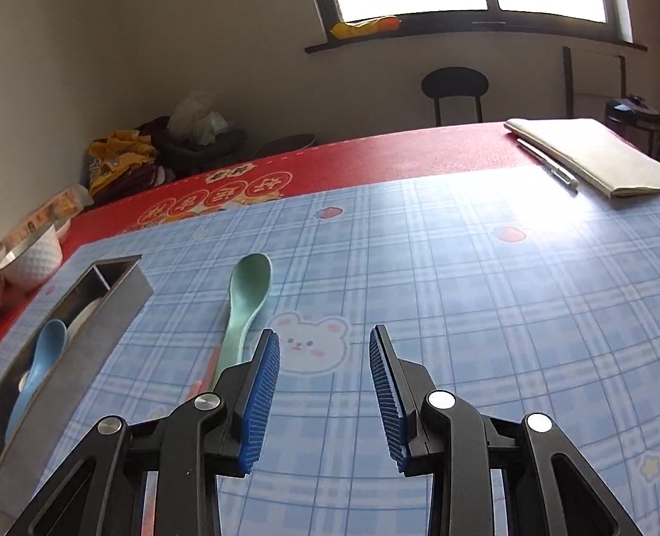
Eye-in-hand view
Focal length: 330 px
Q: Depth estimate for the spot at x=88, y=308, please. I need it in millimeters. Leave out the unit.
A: 269
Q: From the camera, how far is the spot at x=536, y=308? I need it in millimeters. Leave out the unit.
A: 178
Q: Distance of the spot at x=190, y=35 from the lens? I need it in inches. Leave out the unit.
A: 38.5
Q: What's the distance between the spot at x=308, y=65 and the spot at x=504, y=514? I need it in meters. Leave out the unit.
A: 1.282
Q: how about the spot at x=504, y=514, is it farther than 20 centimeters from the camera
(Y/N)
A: N.
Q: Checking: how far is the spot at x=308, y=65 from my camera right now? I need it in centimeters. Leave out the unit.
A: 104.6
